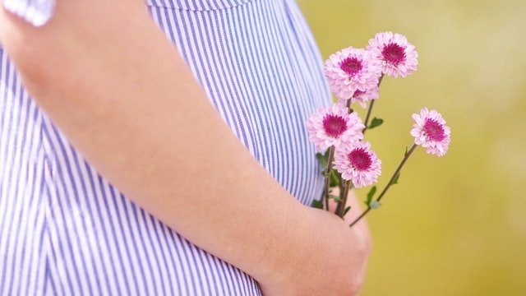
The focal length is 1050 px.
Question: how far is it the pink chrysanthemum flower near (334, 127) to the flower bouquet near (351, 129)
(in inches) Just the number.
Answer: 0.5

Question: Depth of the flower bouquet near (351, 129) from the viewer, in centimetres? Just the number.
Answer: 80.1

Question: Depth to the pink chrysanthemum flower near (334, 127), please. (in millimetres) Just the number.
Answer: 806

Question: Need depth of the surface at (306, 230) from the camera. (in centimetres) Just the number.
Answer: 81.7

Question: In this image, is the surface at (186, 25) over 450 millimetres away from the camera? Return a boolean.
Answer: True

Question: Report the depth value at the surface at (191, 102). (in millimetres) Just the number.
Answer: 719

